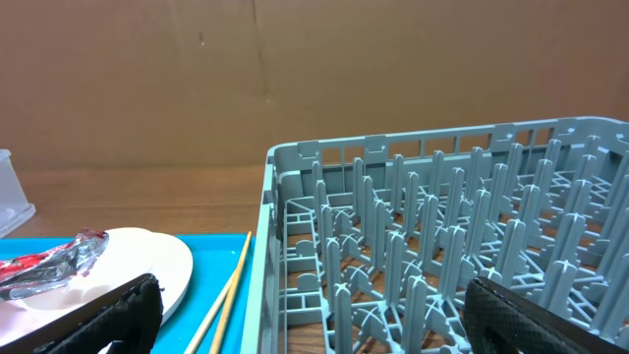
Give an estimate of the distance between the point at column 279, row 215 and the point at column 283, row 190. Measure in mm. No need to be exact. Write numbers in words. Sixty-four millimetres
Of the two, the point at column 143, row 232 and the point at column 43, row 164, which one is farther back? The point at column 43, row 164
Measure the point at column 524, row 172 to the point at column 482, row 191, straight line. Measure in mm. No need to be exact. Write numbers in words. Two hundred thirty millimetres
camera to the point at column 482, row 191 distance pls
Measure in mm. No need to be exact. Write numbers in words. Three hundred ten millimetres
